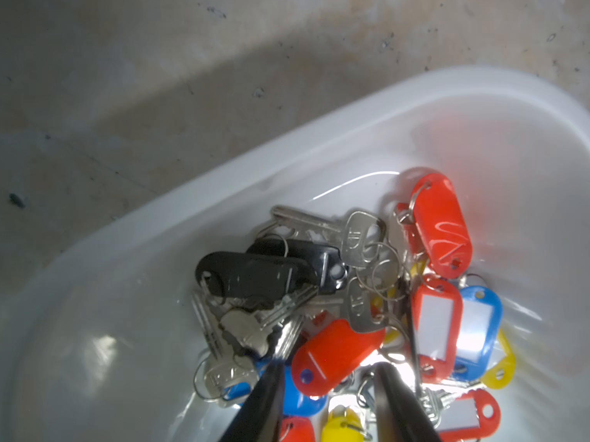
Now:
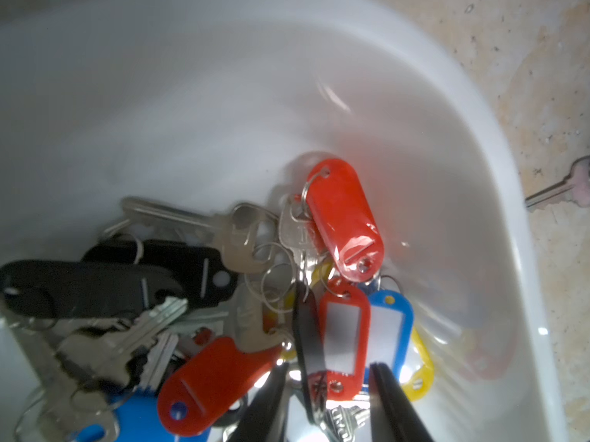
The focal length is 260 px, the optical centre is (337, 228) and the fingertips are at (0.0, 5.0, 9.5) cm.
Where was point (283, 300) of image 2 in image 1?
[389, 291]
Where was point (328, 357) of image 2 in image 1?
[421, 343]
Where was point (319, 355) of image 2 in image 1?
[414, 341]
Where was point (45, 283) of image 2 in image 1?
[220, 270]
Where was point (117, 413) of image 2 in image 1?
[259, 375]
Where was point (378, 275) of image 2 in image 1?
[465, 273]
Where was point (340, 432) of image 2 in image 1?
[427, 411]
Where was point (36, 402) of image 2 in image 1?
[203, 360]
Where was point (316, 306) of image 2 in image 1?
[413, 298]
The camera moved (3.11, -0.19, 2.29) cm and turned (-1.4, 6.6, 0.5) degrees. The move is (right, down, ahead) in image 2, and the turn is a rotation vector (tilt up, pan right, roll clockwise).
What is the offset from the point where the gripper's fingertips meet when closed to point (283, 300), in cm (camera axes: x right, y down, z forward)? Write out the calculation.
In image 1: (389, 291)
Lens distortion: small
Without the rotation = (389, 291) rotated by (1.4, -6.6, -0.5) degrees = (359, 283)
Parallax in x = 359 - 283 = 76 px
Pixels from centre = 359 - 337 = 22 px
Depth = (focal length * move right - pixels from centre * move ahead) / parallax = (260 * 3.11 - 22 * 2.29) / 76 = (808.6 - 50.38) / 76 = 758.22 / 76 = 10.0 cm
Right of the camera ~ -2.1 cm
Down from the camera ~ 2.6 cm
Offset = (right, down, depth) - fingertips = (-2.1, 2.6, 10.0) - (0.0, 5.0, 9.5) = (-2.1, -2.4, 0.5) cm
Between the fingers? no
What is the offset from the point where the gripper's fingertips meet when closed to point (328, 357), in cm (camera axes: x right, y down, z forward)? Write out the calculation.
In image 1: (421, 343)
Lens distortion: small
Without the rotation = (421, 343) rotated by (1.4, -6.6, -0.5) degrees = (389, 332)
Parallax in x = 389 - 328 = 61 px
Pixels from centre = 389 - 337 = 52 px
Depth = (focal length * move right - pixels from centre * move ahead) / parallax = (260 * 3.11 - 52 * 2.29) / 61 = (808.6 - 119.08) / 61 = 689.52 / 61 = 11.3 cm
Right of the camera ~ -0.4 cm
Down from the camera ~ 5.3 cm
Offset = (right, down, depth) - fingertips = (-0.4, 5.3, 11.3) - (0.0, 5.0, 9.5) = (-0.4, 0.3, 1.8) cm
Between the fingers? maybe
